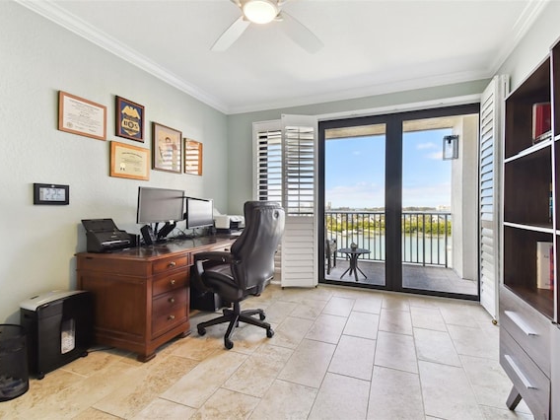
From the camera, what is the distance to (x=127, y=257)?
196 cm

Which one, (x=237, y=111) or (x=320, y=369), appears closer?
(x=320, y=369)

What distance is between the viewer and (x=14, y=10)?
1852mm

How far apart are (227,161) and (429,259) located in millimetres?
3883

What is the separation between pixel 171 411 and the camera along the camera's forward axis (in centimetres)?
143

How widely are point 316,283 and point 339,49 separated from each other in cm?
280

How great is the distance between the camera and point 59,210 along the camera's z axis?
2.09 meters

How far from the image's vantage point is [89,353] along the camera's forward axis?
2045 millimetres

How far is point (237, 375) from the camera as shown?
5.71 ft

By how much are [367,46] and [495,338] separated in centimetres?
284

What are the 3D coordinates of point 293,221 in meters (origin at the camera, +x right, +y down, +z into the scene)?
(0.19, 0.16, 3.55)

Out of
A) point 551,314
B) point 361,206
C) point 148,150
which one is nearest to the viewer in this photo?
point 551,314

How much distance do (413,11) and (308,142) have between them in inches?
71.8

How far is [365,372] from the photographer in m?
1.72

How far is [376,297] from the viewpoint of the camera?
3.13 metres

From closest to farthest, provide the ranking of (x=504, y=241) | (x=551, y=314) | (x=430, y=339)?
(x=551, y=314), (x=504, y=241), (x=430, y=339)

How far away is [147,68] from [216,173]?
1512 mm

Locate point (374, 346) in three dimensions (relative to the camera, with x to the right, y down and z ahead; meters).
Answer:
(0.76, 1.10, 2.04)

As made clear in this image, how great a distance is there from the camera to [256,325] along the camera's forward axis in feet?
7.59

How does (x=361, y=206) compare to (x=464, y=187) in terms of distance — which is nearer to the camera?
(x=464, y=187)

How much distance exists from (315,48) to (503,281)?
203 cm

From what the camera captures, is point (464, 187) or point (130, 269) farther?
point (464, 187)

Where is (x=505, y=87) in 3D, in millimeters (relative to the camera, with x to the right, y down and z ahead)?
(2105, -1146, 2296)
